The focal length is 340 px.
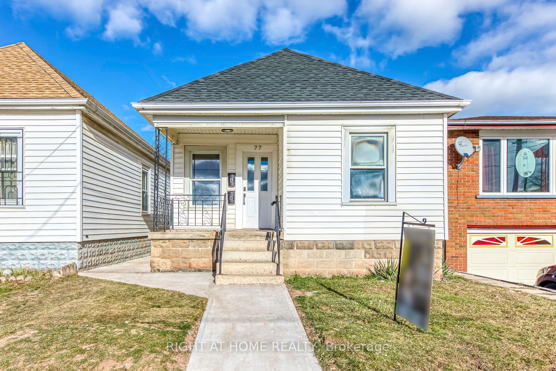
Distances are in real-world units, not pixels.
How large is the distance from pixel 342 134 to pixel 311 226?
203cm

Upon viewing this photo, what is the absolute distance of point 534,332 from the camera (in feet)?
12.9

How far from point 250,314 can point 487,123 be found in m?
7.79

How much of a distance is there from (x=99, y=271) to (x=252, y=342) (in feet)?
18.1

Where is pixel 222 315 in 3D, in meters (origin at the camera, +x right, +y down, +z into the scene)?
(-0.71, 1.67, 4.32)

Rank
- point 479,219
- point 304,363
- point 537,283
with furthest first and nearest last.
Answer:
point 479,219 → point 537,283 → point 304,363

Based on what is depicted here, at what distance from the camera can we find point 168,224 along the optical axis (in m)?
9.38

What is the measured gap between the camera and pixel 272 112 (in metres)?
6.96

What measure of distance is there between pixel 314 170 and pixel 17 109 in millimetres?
6323

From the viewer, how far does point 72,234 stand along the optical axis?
7070 millimetres

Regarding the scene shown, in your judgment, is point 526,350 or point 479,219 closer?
point 526,350

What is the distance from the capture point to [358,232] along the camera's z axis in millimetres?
6980

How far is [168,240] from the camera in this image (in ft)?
23.3

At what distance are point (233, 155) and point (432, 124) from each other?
4617mm

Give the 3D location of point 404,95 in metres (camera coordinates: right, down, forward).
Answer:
(2.67, -1.90, 7.09)

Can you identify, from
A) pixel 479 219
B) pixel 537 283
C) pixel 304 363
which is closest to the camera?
pixel 304 363

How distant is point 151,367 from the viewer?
3.01 metres

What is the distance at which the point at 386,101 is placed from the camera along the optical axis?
22.5 feet

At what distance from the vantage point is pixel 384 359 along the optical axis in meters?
3.17

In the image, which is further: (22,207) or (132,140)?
(132,140)

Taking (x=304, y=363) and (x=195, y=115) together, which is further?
(x=195, y=115)

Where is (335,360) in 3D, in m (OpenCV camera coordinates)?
(0.54, 1.65, 3.18)

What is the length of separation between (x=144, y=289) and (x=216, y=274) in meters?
1.22
